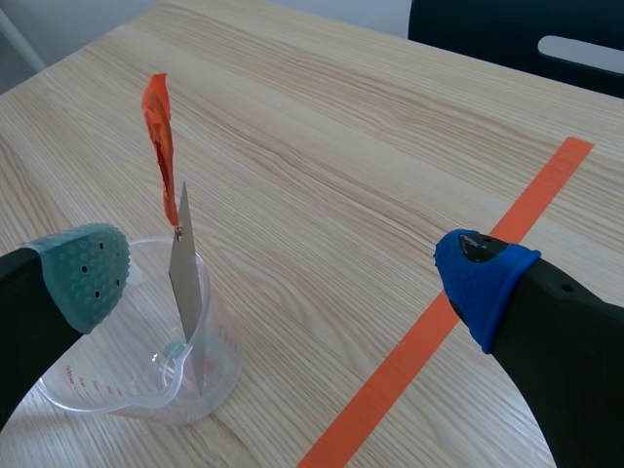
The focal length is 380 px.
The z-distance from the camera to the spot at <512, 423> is 20.7 cm.
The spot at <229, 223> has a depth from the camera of 32.9 cm.
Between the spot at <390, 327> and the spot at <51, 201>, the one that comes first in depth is the spot at <390, 327>.
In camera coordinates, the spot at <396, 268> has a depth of 27.6 cm.
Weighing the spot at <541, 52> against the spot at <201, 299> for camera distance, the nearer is the spot at <201, 299>.
